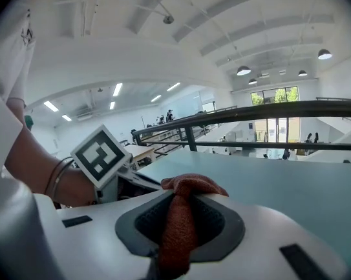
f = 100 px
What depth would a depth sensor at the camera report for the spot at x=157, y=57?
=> I'd say 222 centimeters.
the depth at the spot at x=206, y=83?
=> 372 centimeters, roughly.
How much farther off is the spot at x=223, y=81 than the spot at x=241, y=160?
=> The spot at x=223, y=81 is farther by 427 centimeters.
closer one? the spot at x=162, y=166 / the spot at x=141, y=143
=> Pretty sure it's the spot at x=162, y=166.
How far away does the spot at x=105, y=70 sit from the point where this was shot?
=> The depth is 149 centimeters.
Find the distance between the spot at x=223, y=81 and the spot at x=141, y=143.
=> Around 557 centimeters, point to point.
